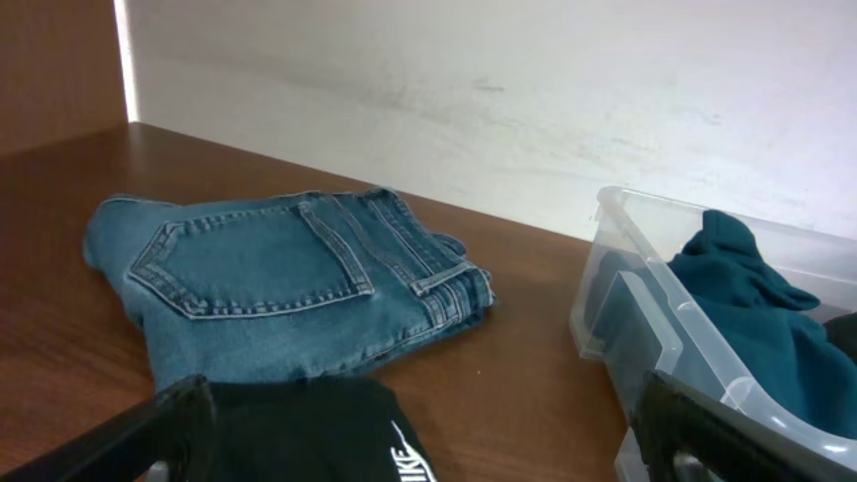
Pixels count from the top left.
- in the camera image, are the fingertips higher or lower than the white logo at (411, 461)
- higher
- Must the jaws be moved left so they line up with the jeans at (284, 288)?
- yes
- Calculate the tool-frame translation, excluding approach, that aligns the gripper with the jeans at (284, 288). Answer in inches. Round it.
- left by 4 in, then down by 4 in
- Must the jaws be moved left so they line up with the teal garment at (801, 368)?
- no
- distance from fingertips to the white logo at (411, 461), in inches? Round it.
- 6 in
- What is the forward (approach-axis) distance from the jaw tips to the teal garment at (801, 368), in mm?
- 140 mm
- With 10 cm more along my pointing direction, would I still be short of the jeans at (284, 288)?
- yes
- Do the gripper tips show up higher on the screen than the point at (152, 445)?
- yes
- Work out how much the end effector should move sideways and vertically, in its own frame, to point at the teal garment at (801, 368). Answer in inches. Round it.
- right by 9 in, then down by 5 in
